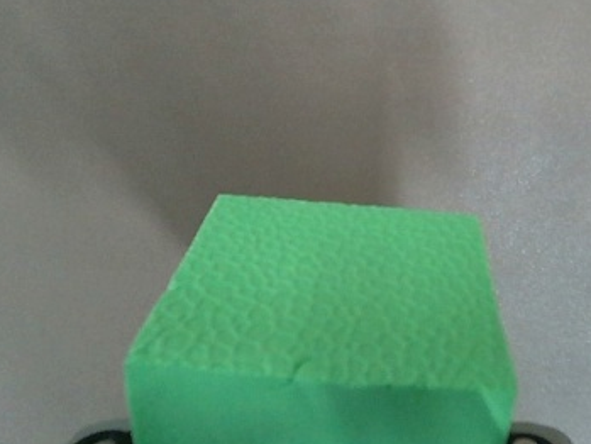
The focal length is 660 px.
Say the depth of the surface at (249, 158). In cm, please. A rough figure will do. Say it as you would aloud. Twenty centimetres.
What's the camera's distance to the surface at (447, 363) (cm)? A rough figure will do. Say it as you would aloud. Ten centimetres.
How far is the surface at (24, 368) away from the surface at (53, 219) (cm)? A rough figure will do. Say it as you would aloud. Six centimetres.
What is the distance between the camera and the surface at (53, 219) (cm)? A rough figure will do. Say it as you would aloud. Twenty-one centimetres.
Find the depth of the surface at (171, 319). In cm, please. A rough figure will do. Say it as you would aloud. Eleven centimetres.
Next: depth of the surface at (99, 404) minus depth of the surface at (136, 426). In cm, please. A rough figure will do. Say it as you would aloud. Thirteen centimetres.
So how far is the surface at (249, 158) from the surface at (171, 319) (cm)? A rough figure will do. Say it as you would aloud. Nine centimetres.
Please give distance of the surface at (447, 363) from the surface at (99, 404). In cm, please. A rough figure will do. Say it as you would aloud. Seventeen centimetres.
